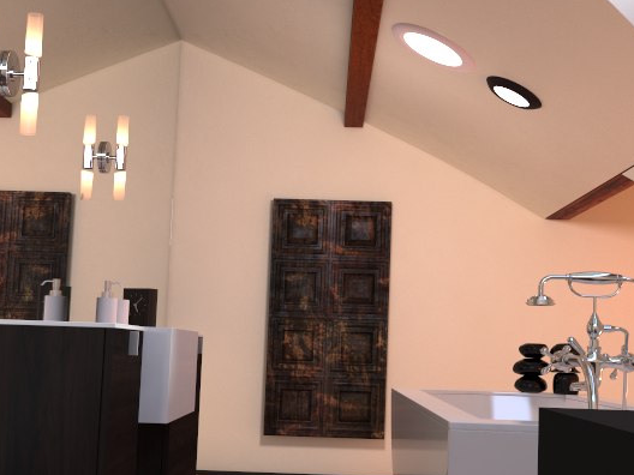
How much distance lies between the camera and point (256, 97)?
5.94 meters

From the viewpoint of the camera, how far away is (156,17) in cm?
516

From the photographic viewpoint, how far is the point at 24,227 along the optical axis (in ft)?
9.97

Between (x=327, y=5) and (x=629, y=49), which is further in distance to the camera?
(x=327, y=5)

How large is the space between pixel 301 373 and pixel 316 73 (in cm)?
159

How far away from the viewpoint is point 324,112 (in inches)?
233

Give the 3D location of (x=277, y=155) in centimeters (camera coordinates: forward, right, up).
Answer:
(589, -22, 45)

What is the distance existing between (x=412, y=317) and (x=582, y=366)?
343cm

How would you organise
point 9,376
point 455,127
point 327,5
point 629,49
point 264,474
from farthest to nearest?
point 264,474, point 455,127, point 327,5, point 629,49, point 9,376

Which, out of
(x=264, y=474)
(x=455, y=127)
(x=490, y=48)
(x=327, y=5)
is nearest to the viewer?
(x=490, y=48)

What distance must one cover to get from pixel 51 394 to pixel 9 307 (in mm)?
458

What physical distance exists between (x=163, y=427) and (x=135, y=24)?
191cm

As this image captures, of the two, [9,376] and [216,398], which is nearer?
[9,376]

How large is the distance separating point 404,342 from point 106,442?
3.37 metres

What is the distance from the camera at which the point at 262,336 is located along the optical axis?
577 cm

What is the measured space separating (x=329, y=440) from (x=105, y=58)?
8.49ft

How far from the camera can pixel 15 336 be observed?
2.56 m

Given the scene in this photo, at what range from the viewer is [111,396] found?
8.39 ft

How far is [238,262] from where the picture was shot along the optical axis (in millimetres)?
5814

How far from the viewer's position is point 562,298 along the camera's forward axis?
578 centimetres

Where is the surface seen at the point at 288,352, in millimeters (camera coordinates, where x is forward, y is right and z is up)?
(5688, -152, -615)

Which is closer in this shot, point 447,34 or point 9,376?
point 9,376

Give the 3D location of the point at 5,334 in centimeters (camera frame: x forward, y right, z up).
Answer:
(257, -76, -23)
